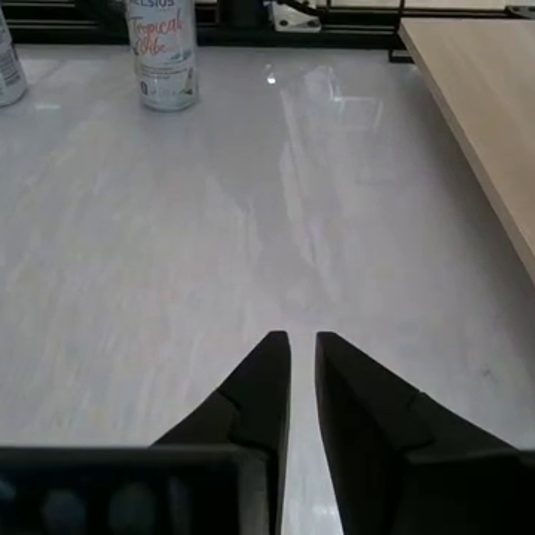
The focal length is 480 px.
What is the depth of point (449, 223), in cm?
36.7
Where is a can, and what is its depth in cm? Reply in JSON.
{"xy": [161, 24], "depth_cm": 38.1}
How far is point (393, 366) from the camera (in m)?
0.29
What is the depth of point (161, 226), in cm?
35.2
